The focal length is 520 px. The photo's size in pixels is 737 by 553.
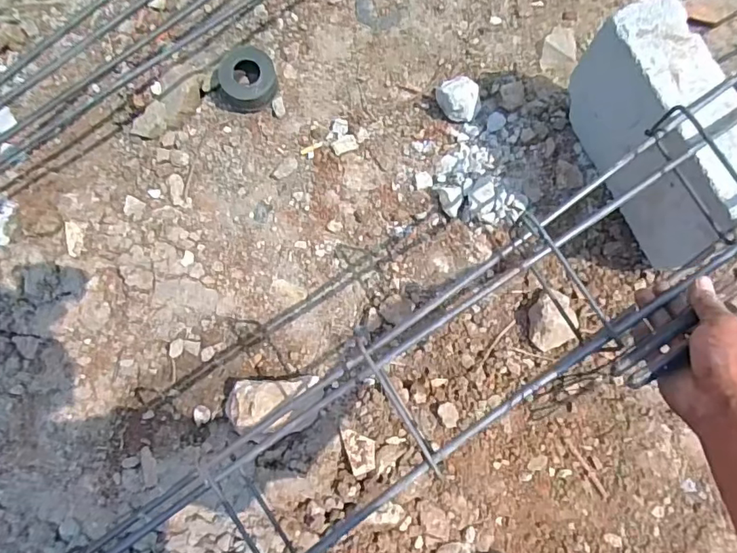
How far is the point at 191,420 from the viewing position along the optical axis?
0.749 metres

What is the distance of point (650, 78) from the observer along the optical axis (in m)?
0.545

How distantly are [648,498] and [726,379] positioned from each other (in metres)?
0.413

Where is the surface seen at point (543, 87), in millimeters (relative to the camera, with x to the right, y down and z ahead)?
(254, -275, 751)

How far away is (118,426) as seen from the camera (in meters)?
0.733

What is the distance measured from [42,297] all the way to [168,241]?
191 mm

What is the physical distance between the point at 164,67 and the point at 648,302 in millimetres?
740

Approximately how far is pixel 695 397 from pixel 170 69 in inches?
31.36

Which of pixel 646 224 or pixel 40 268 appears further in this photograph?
pixel 40 268

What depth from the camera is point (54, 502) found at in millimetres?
718

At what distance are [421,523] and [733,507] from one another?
0.436 metres

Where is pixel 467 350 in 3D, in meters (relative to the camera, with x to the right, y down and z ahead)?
(0.141, 0.104, 0.732)

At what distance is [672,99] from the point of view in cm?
54.0

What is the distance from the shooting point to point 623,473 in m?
0.692

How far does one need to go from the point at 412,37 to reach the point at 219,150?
1.114ft

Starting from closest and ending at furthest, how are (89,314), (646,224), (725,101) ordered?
1. (725,101)
2. (646,224)
3. (89,314)

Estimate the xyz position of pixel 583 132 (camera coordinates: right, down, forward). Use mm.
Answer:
(295, -198, 709)

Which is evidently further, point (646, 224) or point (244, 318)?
point (244, 318)

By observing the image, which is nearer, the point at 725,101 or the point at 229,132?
the point at 725,101

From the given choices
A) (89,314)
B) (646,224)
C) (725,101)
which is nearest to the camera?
(725,101)

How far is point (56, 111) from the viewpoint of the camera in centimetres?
81.9

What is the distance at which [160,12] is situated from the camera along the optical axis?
0.820 m

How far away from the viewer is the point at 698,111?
53.8cm
